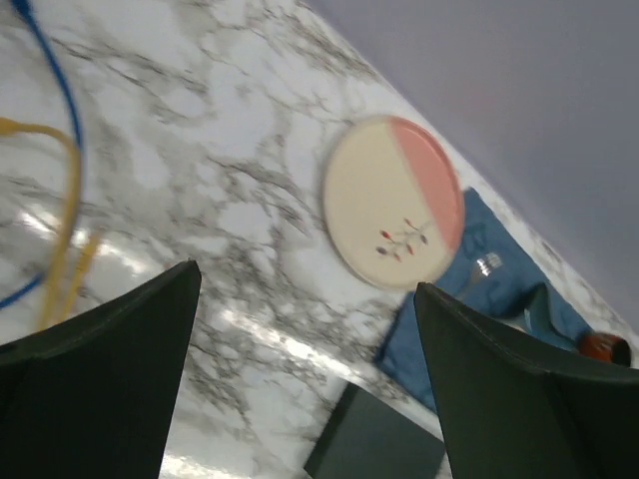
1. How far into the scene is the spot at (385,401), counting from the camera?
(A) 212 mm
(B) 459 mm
(B) 459 mm
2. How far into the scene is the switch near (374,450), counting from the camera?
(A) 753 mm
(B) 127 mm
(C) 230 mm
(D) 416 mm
(D) 416 mm
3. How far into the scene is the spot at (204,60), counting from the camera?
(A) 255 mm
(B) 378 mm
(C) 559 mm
(B) 378 mm
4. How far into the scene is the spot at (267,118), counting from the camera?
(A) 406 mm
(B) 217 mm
(A) 406 mm
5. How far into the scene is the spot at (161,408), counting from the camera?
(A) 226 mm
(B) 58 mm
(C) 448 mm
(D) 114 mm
(D) 114 mm
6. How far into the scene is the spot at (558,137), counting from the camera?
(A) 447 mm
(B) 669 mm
(A) 447 mm
